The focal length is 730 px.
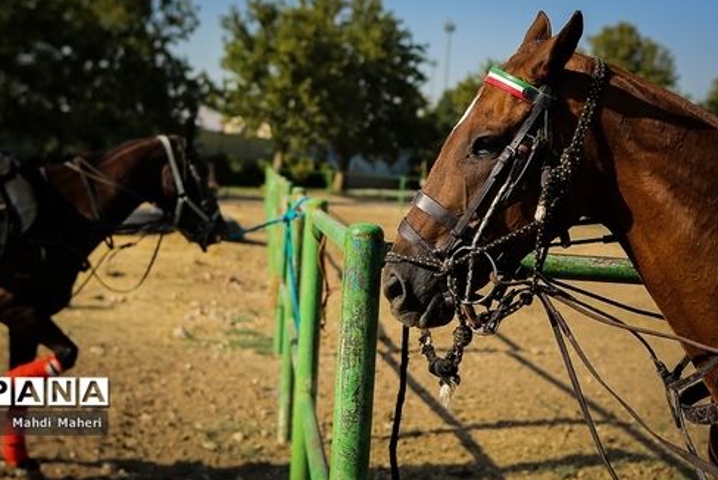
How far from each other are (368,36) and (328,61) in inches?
200

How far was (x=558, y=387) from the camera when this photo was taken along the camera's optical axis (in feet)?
21.1

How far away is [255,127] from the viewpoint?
38940 mm

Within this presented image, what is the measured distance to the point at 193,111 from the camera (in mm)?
6087

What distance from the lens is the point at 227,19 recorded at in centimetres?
4104

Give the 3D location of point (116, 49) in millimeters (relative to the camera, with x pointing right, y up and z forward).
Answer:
(-10714, 8435, 32013)

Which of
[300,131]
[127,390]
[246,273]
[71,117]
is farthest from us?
[300,131]

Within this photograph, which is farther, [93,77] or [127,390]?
[93,77]

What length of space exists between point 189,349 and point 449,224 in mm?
5655

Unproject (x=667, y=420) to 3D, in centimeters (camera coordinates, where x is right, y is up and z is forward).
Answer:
(247, -144, 593)

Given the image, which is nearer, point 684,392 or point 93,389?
point 684,392

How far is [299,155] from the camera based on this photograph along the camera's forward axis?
1695 inches

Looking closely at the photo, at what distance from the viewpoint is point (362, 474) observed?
194 centimetres

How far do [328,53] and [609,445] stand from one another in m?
36.8

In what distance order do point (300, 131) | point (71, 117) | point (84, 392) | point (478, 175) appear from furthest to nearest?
point (300, 131) → point (71, 117) → point (84, 392) → point (478, 175)

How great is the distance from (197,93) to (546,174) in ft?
115

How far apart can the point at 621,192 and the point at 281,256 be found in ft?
16.0

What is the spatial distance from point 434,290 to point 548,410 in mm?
4326

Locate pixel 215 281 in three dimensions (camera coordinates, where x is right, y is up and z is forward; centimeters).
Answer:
(-210, -61, 1064)

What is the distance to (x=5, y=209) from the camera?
459cm

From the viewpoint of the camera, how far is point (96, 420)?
4.60 metres

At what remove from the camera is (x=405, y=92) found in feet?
149
